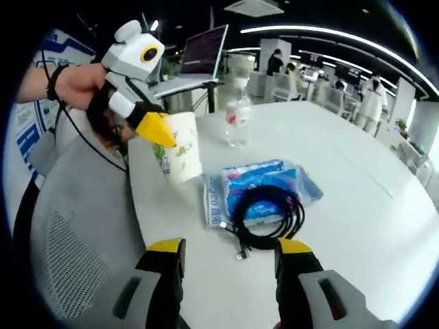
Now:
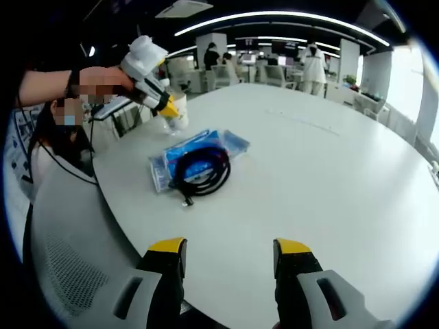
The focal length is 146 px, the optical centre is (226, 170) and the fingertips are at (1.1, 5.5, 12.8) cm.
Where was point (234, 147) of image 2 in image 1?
[307, 195]
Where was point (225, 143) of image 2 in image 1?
[299, 187]
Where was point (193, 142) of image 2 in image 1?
[263, 173]
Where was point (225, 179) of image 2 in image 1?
[291, 232]
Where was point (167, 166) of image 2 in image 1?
[225, 197]
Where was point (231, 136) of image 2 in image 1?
[305, 178]
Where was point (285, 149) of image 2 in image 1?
[351, 207]
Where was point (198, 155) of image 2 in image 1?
[266, 193]
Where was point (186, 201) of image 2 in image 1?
[242, 253]
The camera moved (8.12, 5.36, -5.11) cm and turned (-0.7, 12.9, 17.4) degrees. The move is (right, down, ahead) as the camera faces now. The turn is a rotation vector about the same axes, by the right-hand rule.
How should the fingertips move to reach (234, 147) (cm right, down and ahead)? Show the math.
Match in image 1: (307, 195)
Lens distortion: too large to triangulate
Estimated depth ≈ 31.3 cm
Right of the camera = (x - centre x) · depth / focal length = (234 - 226) · 31.3 / 146 = 1.7 cm
Down from the camera = (y - centre y) · depth / focal length = (147 - 170) · 31.3 / 146 = -4.9 cm
From the fingertips = (right, down, depth) - fingertips = (1.7, -4.9, 31.3) - (1.1, 5.5, 12.8) = (0.6, -10.4, 18.5) cm
Between the fingers? no
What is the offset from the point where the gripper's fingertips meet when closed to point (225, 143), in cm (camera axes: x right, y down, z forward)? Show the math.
Match in image 1: (299, 187)
Lens distortion: too large to triangulate
Estimated depth ≈ 30.6 cm
Right of the camera = (x - centre x) · depth / focal length = (225 - 226) · 30.6 / 146 = -0.2 cm
Down from the camera = (y - centre y) · depth / focal length = (143 - 170) · 30.6 / 146 = -5.7 cm
From the fingertips = (right, down, depth) - fingertips = (-0.2, -5.7, 30.6) - (1.1, 5.5, 12.8) = (-1.3, -11.2, 17.8) cm
Between the fingers? no
